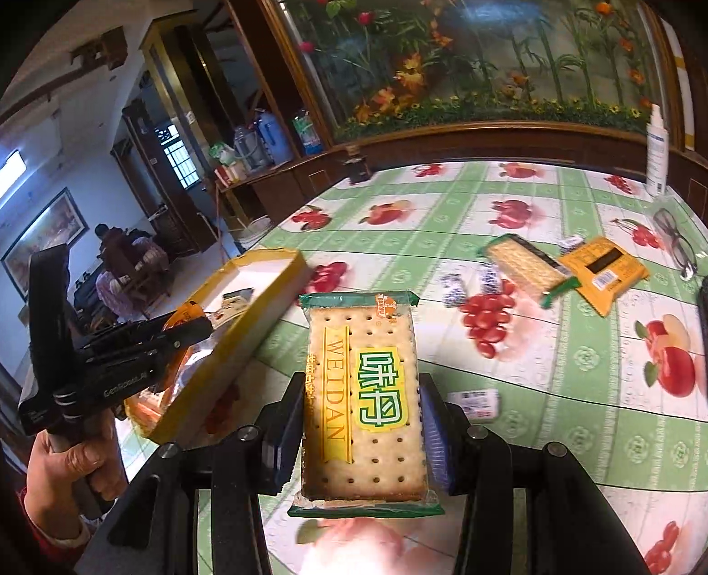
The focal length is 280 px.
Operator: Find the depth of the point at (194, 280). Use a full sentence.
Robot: The camera is separated from the point at (194, 280) by 277.5 cm.
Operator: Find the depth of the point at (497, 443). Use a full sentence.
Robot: The camera is separated from the point at (497, 443) by 6.2 cm.
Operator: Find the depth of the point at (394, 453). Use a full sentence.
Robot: The camera is separated from the point at (394, 453) by 8.6 cm.
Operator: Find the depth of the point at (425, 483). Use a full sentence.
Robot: The camera is separated from the point at (425, 483) by 7.8 cm.
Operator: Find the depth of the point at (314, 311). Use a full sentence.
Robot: The camera is separated from the point at (314, 311) by 13.0 cm.
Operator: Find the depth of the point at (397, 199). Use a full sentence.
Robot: The camera is separated from the point at (397, 199) by 49.3 cm.
